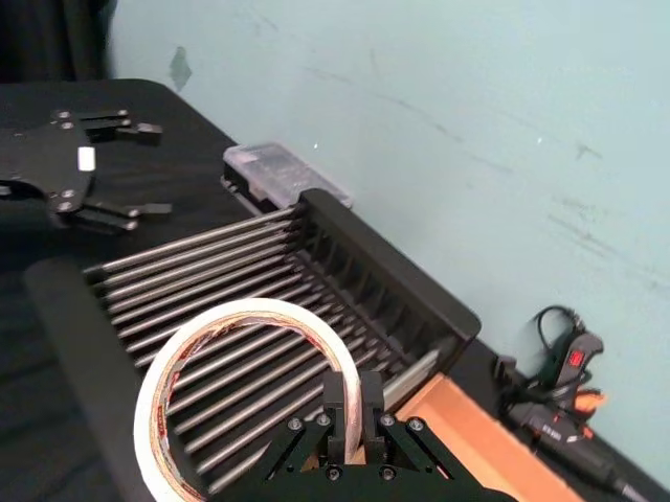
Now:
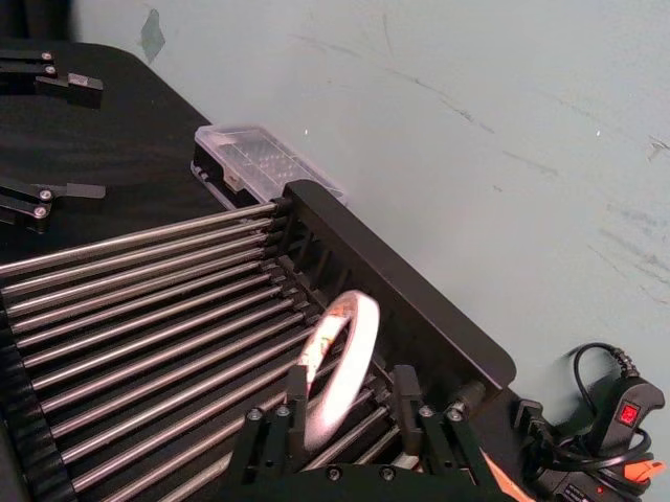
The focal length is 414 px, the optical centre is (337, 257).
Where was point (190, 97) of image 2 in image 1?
[215, 119]
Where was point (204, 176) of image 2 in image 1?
[233, 188]
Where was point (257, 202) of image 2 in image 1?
[277, 208]
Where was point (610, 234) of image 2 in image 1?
[556, 218]
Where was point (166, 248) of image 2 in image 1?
[213, 247]
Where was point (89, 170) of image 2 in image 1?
[142, 190]
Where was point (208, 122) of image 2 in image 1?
[233, 142]
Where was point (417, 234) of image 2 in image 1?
[410, 227]
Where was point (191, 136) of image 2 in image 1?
[219, 155]
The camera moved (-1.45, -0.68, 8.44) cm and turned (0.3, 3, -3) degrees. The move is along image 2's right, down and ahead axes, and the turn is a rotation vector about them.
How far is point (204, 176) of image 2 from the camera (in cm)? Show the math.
Same point in image 1: (233, 188)
Lens distortion: small
With the camera's turn undone = (233, 188) rotated by (-0.3, -3, 3) degrees = (214, 183)
Parallax in x = 214 − 204 = 10 px
Pixels from centre = 214 − 337 = -123 px
Depth = (focal length × move right − pixels from centre × move ahead) / parallax = (414 × (-1.45) − (-123) × 8.44) / 10 = (-600.3 − (-1038.12)) / 10 = 437.82 / 10 = 43.8 cm
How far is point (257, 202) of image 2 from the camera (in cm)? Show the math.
Same point in image 1: (277, 208)
Lens distortion: small
With the camera's turn undone = (277, 208) rotated by (-0.3, -3, 3) degrees = (257, 206)
Parallax in y = 206 − 202 = 4 px, too small to triangulate
Depth by eye ≈ 39.2 cm
